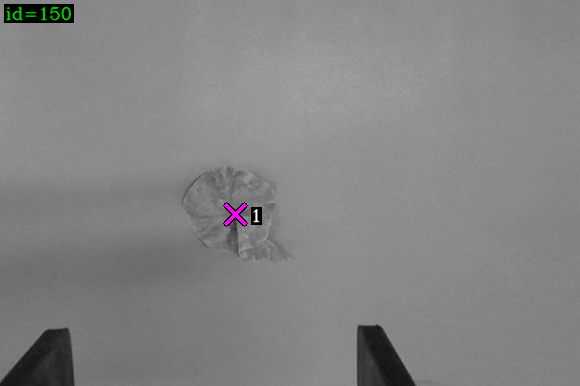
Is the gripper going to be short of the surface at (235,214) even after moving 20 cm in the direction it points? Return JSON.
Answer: {"result": true}
